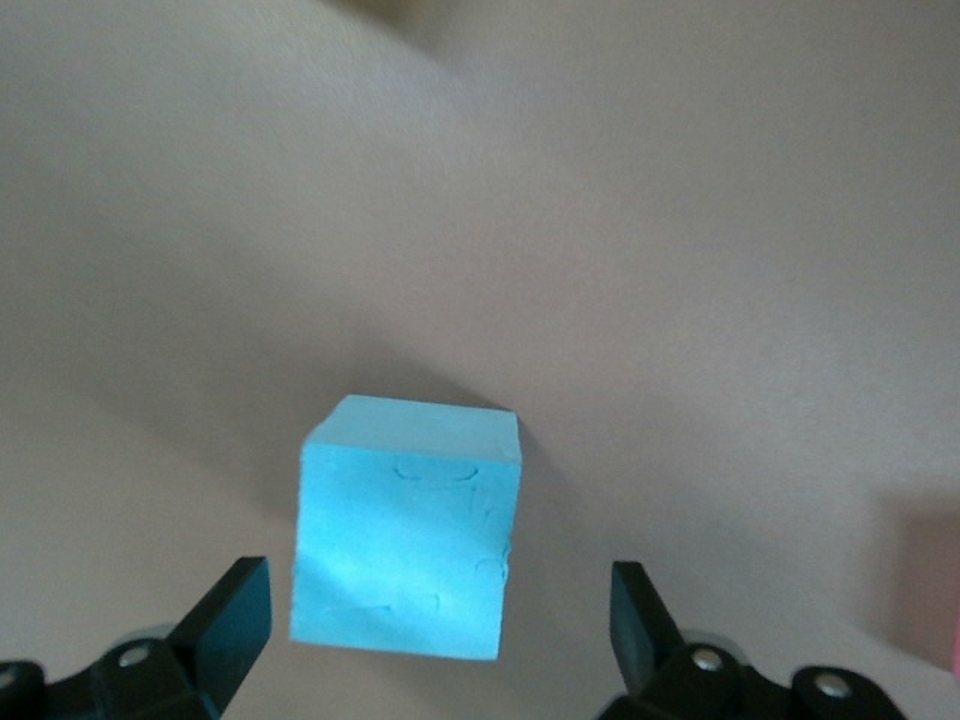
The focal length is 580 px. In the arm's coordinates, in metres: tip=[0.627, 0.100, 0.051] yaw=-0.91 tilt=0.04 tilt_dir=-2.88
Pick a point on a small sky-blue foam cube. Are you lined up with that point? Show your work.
Small sky-blue foam cube: at (405, 530)
Where the gripper would land: (445, 573)
Gap right in the picture ≈ -0.010 m
Gap up in the picture ≈ 0.014 m
Picture right, in the arm's axes = (cos(yaw), sin(yaw)) = (cos(-0.91), sin(-0.91)) = (0.614, -0.790)
Picture up, in the arm's axes = (-sin(yaw), cos(yaw)) = (0.790, 0.614)
Move = gap right · picture right + gap up · picture up = -0.010 · (0.614, -0.790) + 0.014 · (0.790, 0.614) = (0.005, 0.016) m
Target = tip + move = (0.627, 0.100) + (0.005, 0.016) = (0.632, 0.116) m
Distance to move = √(0.005² + 0.016²) = 0.017 m
Lined up (within 0.02 m)? 0.017 < 0.02, so yes
